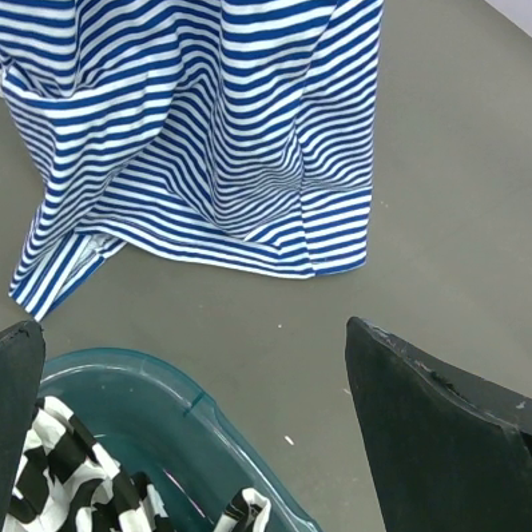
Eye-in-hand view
Is the black-and-white garment seen at (88, 523) on the gripper's right or left side?
Options: right | left
Answer: left
How much reach is still needed along the approach axis to get level with the striped cloth seen at (189, 82)?
Options: 0.107 metres | 0.197 metres
Answer: 0.197 metres
Operator question: is the teal basket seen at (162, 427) on the right of the gripper?
Options: Yes | No
Answer: No
Compute the distance along the gripper's forward axis from the finger tips to the teal basket.
Options: 0.024 metres | 0.098 metres | 0.195 metres | 0.049 metres
Answer: 0.049 metres
